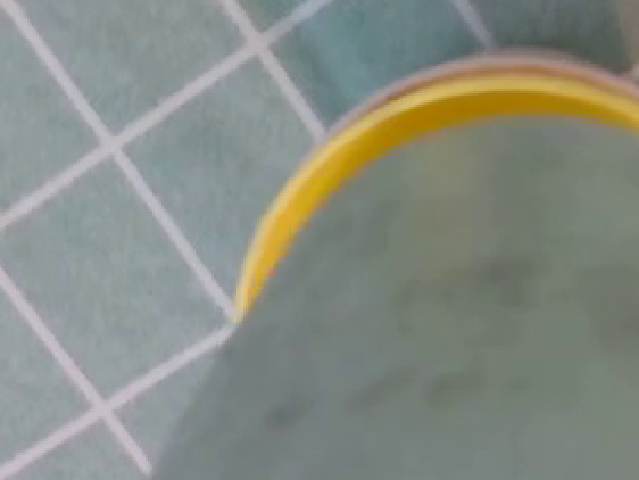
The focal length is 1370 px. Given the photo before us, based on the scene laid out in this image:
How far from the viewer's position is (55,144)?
30.0cm

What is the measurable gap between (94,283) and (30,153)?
3.2 centimetres

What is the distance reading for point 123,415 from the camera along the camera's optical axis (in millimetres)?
316

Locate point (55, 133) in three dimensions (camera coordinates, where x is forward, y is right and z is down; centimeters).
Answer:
(29.9, -5.7, -2.3)

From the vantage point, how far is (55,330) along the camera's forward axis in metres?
0.31

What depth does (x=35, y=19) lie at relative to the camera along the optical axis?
29.3 centimetres

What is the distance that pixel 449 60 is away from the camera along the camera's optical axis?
0.28 metres

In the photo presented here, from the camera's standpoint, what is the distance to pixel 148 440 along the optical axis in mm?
317

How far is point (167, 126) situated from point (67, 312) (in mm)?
50

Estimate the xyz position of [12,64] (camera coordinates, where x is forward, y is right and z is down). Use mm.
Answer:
(297, -66, -38)

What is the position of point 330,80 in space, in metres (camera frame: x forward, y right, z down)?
(0.287, 0.002, -0.033)

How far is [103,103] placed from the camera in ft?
0.97

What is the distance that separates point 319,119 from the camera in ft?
0.95

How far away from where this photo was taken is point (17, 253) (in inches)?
12.14
